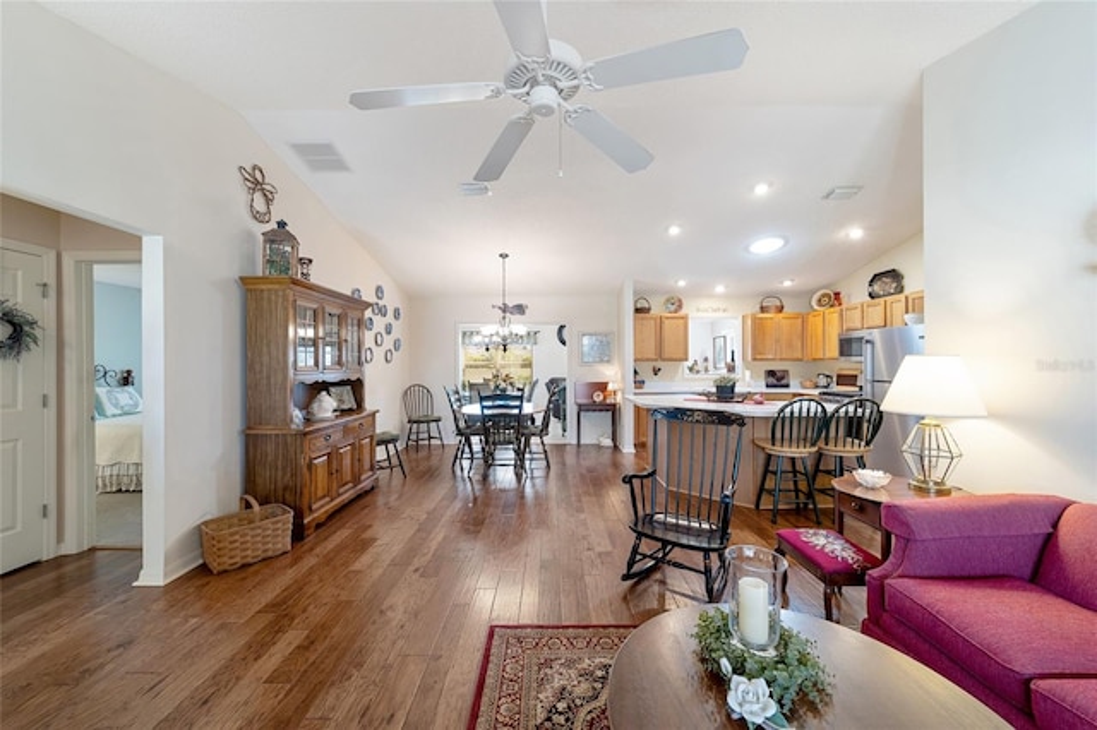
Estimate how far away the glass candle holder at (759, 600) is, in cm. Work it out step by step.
Opposite edges: (756, 545), (754, 653)
Physical size ~ 29.3 cm
Apparent size = sqrt((756 - 754)**2 + (653 - 545)**2) = 108 px
Focal length ~ 440 px
Depth = focal length * physical size / apparent size = 440 * 29.3 / 108 = 119.4 cm
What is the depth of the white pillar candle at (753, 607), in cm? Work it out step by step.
Opposite edges: (753, 576), (753, 645)
Physical size ~ 18.4 cm
Apparent size = 645 - 576 = 69 px
Depth = focal length * physical size / apparent size = 440 * 18.4 / 69 = 117.3 cm
